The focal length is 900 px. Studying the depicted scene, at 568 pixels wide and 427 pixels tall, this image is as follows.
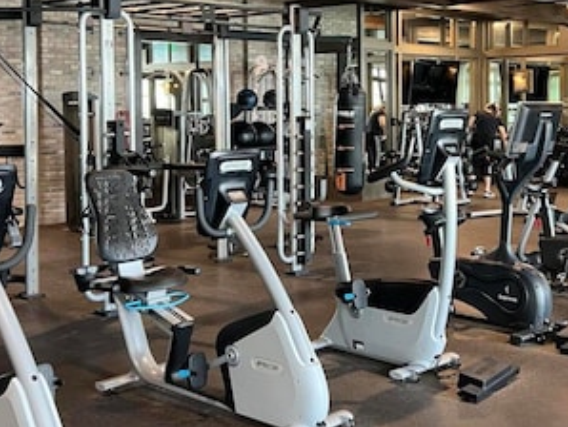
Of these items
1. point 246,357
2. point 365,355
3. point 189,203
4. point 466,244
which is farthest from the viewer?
point 189,203

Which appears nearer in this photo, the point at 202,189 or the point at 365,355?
the point at 202,189

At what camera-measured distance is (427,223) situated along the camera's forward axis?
494cm

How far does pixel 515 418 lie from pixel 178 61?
324 inches

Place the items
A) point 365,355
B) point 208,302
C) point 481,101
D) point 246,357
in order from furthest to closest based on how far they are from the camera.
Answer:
point 481,101 → point 208,302 → point 365,355 → point 246,357

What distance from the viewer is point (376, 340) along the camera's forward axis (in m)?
4.75

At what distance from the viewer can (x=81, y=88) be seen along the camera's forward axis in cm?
587

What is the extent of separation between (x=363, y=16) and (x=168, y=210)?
3969 mm

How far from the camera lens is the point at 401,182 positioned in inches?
190

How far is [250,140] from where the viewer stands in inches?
330

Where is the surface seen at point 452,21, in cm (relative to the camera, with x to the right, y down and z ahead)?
(263, -299, 1366)

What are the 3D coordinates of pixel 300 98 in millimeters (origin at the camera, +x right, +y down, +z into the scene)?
(126, -896, 6926)

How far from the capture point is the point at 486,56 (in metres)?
14.1

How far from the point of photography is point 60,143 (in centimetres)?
1026

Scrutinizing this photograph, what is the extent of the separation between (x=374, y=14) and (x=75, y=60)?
4432mm

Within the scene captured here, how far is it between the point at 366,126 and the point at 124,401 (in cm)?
802

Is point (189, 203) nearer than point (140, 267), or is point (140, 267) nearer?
point (140, 267)

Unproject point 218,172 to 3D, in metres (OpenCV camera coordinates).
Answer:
(-0.28, -0.18, 3.96)

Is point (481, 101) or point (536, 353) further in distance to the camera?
point (481, 101)

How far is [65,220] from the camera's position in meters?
10.2

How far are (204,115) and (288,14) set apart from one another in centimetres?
301

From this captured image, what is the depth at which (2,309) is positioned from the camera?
117 inches

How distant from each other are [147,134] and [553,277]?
19.5 feet
